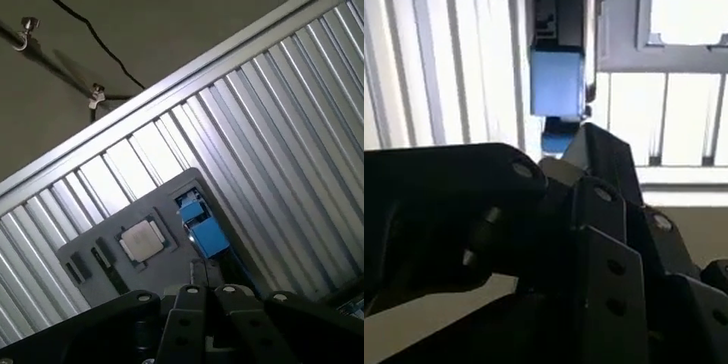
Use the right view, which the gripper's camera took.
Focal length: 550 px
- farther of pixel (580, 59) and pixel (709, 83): pixel (709, 83)
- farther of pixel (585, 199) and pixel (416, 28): pixel (416, 28)
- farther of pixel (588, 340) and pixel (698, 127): pixel (698, 127)
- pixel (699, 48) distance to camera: 13.5 in
